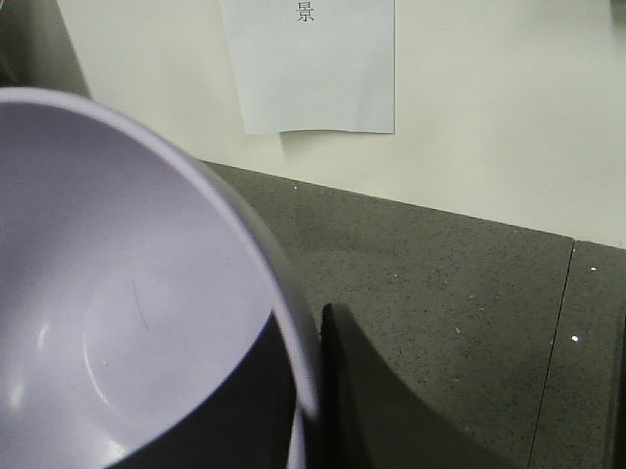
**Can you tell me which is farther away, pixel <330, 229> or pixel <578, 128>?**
pixel <330, 229>

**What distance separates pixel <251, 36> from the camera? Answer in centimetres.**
60.3

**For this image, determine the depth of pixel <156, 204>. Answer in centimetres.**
13.7

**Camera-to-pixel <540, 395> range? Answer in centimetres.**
45.8

